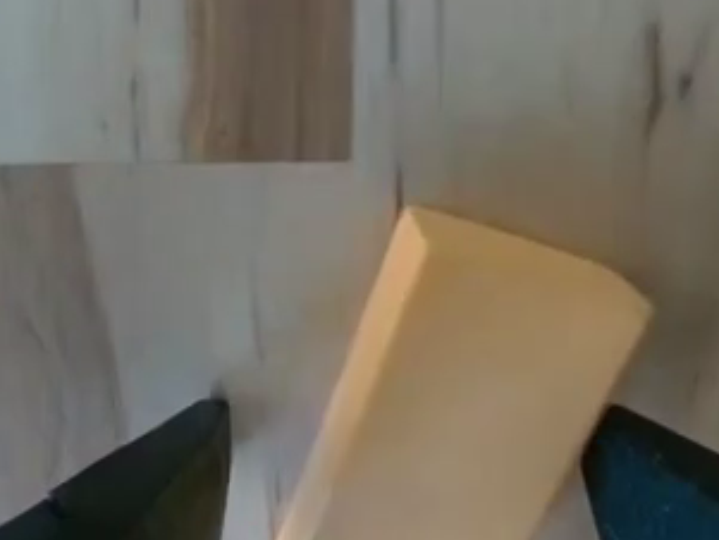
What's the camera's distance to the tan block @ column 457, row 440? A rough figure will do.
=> Roughly 10 centimetres.
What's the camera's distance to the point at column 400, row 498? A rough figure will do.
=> Roughly 10 centimetres.
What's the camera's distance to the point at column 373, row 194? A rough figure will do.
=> Roughly 10 centimetres.
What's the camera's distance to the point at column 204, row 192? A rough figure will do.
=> Roughly 10 centimetres.
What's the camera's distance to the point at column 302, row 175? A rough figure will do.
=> Roughly 10 centimetres.
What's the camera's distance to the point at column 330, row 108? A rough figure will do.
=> Roughly 9 centimetres.
